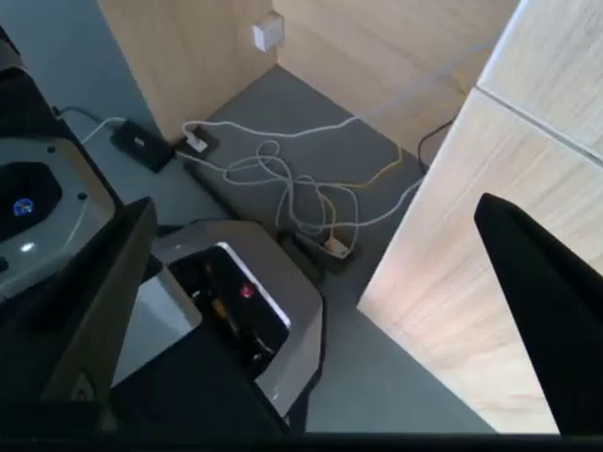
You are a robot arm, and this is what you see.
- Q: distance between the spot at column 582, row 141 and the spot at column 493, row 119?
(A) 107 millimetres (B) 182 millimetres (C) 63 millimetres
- (C) 63 millimetres
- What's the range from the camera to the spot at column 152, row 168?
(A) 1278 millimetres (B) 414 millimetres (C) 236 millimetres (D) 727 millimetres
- (A) 1278 millimetres
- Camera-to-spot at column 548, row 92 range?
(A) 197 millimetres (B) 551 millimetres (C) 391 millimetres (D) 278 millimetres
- (D) 278 millimetres
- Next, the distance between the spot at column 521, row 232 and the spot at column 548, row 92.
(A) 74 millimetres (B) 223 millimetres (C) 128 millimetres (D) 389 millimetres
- (B) 223 millimetres
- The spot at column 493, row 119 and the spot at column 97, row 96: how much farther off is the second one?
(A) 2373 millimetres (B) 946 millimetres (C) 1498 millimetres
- (B) 946 millimetres
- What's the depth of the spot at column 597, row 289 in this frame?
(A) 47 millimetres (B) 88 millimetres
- (B) 88 millimetres
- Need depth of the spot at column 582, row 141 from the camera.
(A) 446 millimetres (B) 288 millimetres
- (B) 288 millimetres
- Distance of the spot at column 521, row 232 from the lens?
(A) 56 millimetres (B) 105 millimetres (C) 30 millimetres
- (B) 105 millimetres
